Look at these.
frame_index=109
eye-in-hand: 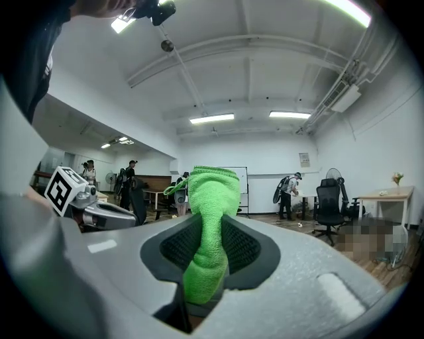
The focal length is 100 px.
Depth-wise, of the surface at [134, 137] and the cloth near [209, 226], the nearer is the cloth near [209, 226].
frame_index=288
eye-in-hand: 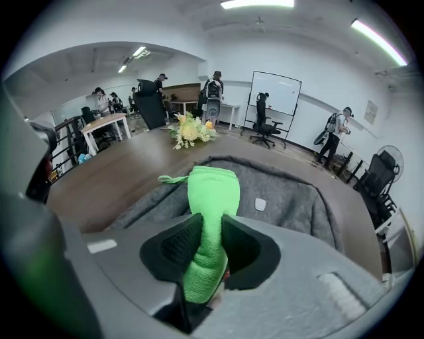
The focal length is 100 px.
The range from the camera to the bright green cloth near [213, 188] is 0.4 ft.
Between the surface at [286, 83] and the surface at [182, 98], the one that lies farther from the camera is the surface at [182, 98].
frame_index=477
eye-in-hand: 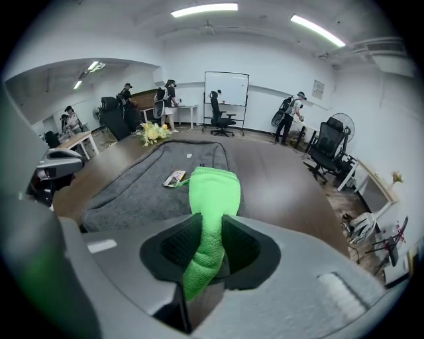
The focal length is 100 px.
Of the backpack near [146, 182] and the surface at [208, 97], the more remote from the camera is the surface at [208, 97].
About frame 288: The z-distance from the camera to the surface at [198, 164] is 0.6 ft.
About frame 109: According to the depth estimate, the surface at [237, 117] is 9.7 ft from the camera.
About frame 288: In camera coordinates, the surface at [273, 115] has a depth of 7.5 ft.
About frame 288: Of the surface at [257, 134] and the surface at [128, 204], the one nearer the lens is the surface at [128, 204].
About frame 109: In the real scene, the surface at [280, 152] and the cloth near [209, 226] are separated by 12.8 ft, point to point.
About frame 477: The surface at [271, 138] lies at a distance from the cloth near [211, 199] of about 10.6 ft.
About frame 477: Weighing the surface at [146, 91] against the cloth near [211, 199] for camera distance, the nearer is the cloth near [211, 199].
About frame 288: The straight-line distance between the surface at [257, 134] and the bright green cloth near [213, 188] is 9.5 ft.
